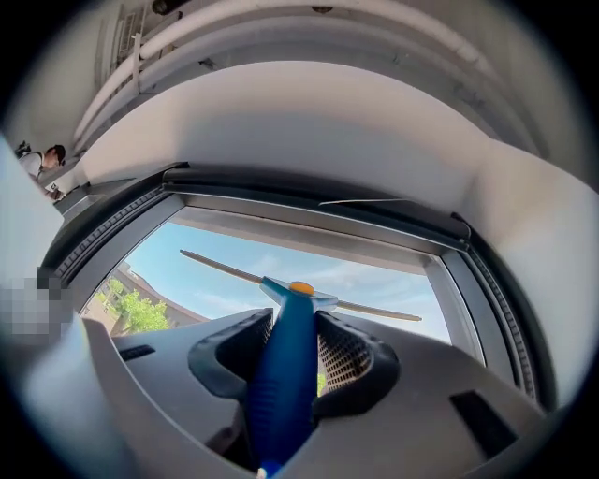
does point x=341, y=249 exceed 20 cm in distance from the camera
Yes

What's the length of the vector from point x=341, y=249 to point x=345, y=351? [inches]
I'd say 12 in.

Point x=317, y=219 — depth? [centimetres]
The camera is 31 cm from point x=317, y=219.

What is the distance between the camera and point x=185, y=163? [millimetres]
I'd estimate 342 mm.

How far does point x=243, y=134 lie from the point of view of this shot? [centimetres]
28 cm from the camera.

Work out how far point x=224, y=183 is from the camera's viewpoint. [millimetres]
Close to 257 mm.

